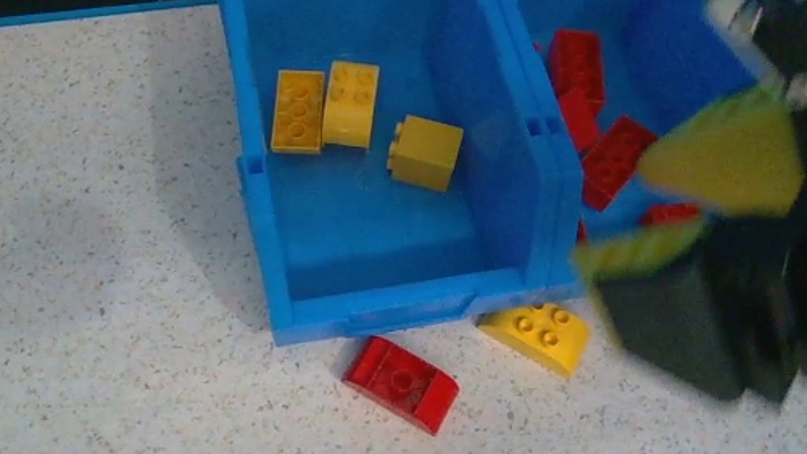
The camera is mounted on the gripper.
If crop_x is updated from the yellow lego seen at x=537, y=334's center x to the red lego seen at x=400, y=382's center x, does the crop move toward the right or left? Return JSON. Answer: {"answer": "left"}
If the picture were rotated 90 degrees to the left, would the yellow lego seen at x=537, y=334 sit below or above the red lego seen at x=400, y=382? Return JSON. Answer: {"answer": "above"}
